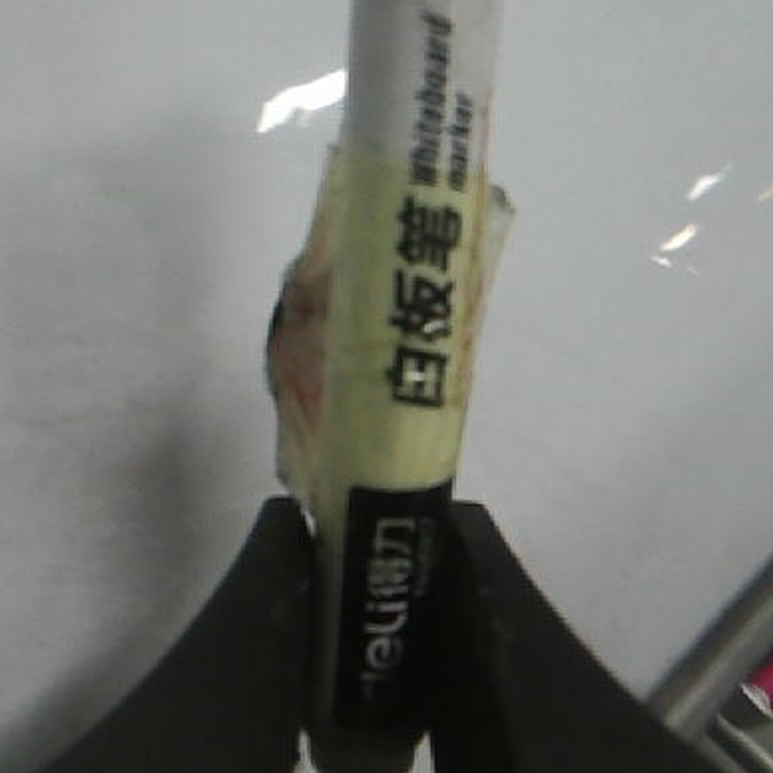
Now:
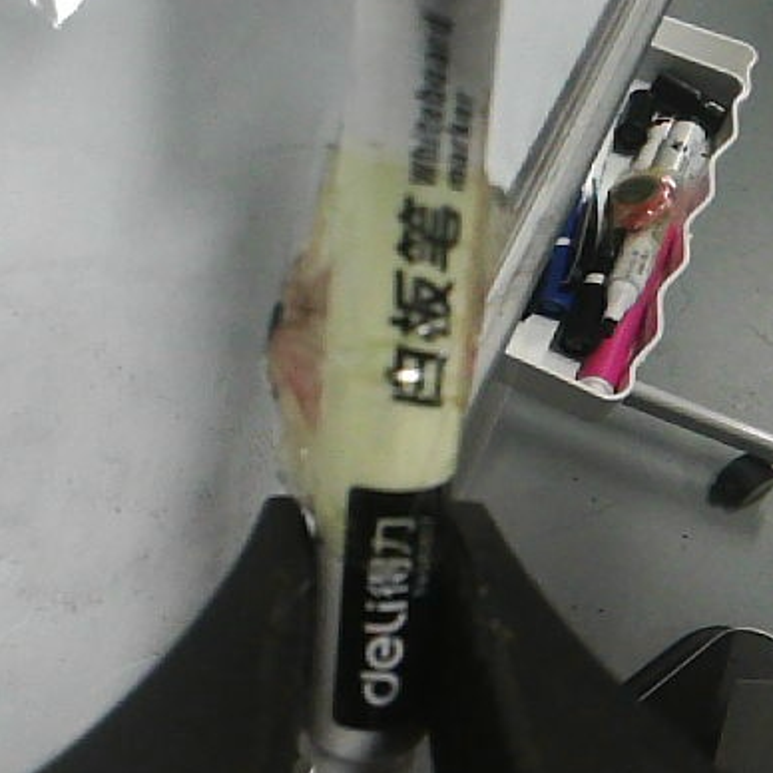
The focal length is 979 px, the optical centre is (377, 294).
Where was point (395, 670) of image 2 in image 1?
moved
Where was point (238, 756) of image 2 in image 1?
on the gripper
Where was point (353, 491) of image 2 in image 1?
moved
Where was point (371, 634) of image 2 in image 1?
moved
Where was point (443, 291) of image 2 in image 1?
moved
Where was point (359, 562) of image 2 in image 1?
moved
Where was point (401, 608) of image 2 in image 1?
moved
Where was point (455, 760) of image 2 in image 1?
on the gripper
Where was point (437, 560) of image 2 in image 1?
on the gripper
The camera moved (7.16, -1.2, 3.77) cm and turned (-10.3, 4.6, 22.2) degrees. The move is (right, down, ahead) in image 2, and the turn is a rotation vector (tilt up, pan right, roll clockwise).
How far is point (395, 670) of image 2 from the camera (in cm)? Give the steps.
Match in image 1: it moved, so can't triangulate
Depth by eye ≈ 10.0 cm
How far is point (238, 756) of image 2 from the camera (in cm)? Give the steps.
Match in image 1: it moves with the camera, so can't triangulate
Depth by eye ≈ 6.6 cm
